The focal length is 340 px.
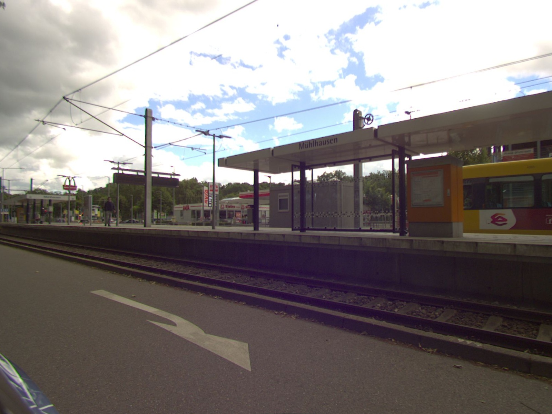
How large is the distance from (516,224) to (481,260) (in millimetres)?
6746

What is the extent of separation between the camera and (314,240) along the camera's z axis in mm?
8693

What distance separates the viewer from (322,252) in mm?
9273

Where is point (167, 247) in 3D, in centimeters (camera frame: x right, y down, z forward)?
(-467, 168, 1503)

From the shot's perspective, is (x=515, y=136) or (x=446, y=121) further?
(x=515, y=136)

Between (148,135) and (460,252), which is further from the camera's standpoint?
(148,135)

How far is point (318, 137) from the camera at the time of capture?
9474 millimetres

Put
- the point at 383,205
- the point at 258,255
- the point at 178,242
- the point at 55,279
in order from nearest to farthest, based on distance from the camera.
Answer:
the point at 55,279
the point at 258,255
the point at 178,242
the point at 383,205

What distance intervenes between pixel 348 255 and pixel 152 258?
783 centimetres

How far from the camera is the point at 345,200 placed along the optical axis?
723 inches

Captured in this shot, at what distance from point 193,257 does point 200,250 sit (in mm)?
537

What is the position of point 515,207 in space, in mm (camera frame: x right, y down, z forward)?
(8404, 13, 11695)

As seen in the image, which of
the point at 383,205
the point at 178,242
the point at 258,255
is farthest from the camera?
the point at 383,205

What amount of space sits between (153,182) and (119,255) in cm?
604

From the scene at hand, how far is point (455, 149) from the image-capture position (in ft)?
31.1

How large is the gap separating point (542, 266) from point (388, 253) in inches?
116

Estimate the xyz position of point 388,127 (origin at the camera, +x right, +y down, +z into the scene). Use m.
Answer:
(2.67, -1.83, 8.07)

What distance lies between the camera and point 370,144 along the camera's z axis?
898 centimetres

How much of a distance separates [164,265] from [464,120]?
1002cm

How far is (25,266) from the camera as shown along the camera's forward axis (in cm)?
1122

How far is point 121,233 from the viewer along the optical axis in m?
16.6

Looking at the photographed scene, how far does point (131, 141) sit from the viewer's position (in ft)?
63.7

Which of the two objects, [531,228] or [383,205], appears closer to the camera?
[531,228]
